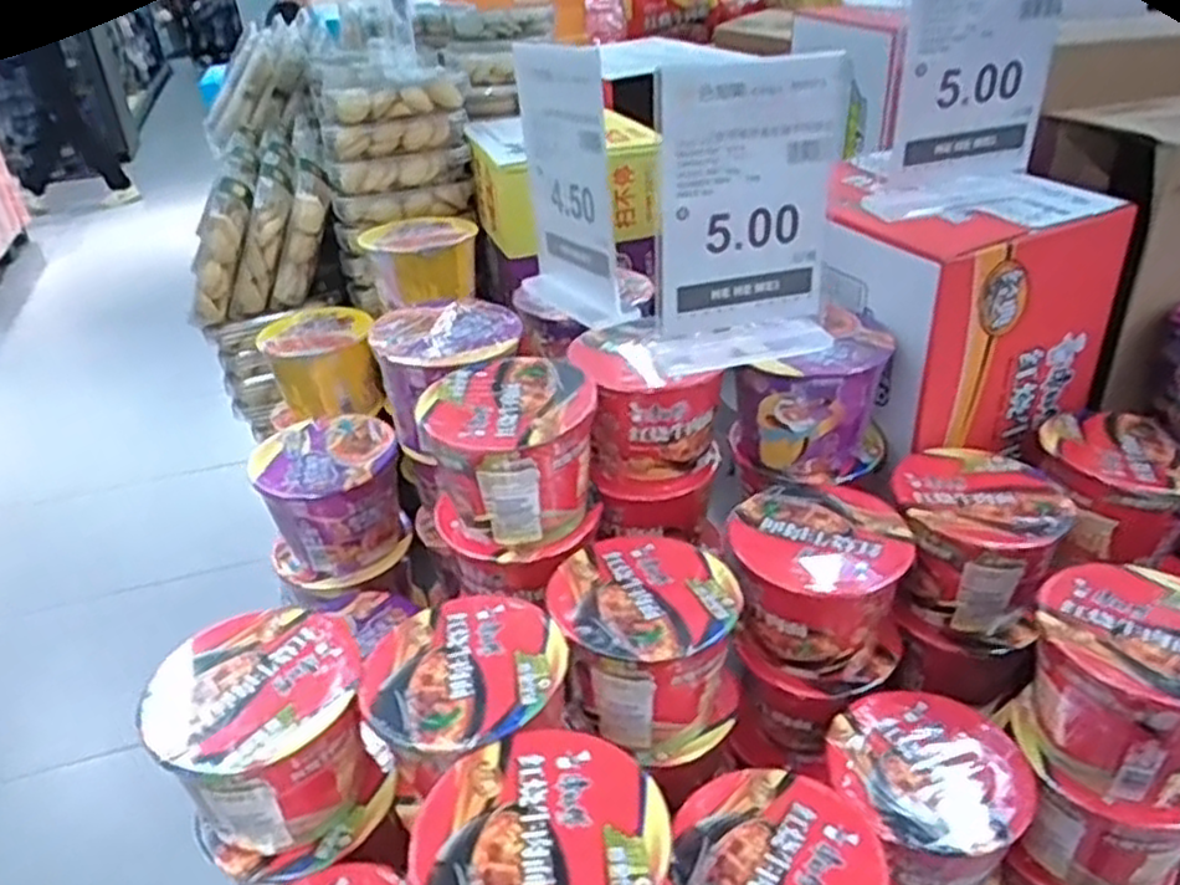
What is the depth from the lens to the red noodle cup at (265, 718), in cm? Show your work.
Edge pixels: (262, 610), (260, 856)
Real span across the line of sight: about 16.4 cm
Apparent span = sqrt((262 - 260)^2 + (856 - 610)^2) = 246 px
Focal length: about 870 px
Depth = focal length * real span / apparent span = 870 * 16.4 / 246 = 58.0 cm
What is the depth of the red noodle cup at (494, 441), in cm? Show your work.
Edge pixels: (509, 356), (509, 549)
Real span across the line of sight: about 15.0 cm
Apparent span = 549 - 356 = 193 px
Depth = focal length * real span / apparent span = 870 * 15.0 / 193 = 67.6 cm
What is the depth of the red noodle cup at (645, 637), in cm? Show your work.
Edge pixels: (646, 534), (646, 767)
Real span across the line of sight: about 17.0 cm
Apparent span = 767 - 534 = 233 px
Depth = focal length * real span / apparent span = 870 * 17.0 / 233 = 63.5 cm
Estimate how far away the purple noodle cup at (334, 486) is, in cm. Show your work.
Edge pixels: (325, 417), (325, 579)
Real span across the line of sight: about 15.2 cm
Apparent span = 579 - 417 = 162 px
Depth = focal length * real span / apparent span = 870 * 15.2 / 162 = 81.6 cm
